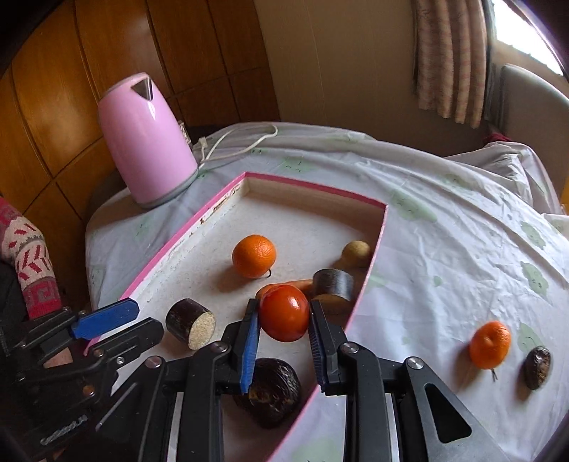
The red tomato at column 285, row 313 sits 10.6 centimetres from the camera.
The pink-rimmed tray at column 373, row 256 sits 16.4 centimetres from the camera.
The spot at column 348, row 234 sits 22.0 centimetres from the camera.
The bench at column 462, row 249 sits 18.4 centimetres from the camera.
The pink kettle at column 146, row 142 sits 27.1 centimetres from the camera.
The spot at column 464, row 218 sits 20.9 centimetres from the camera.
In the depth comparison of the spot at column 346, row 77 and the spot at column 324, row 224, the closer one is the spot at column 324, row 224.
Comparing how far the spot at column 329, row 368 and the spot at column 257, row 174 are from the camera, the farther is the spot at column 257, row 174.
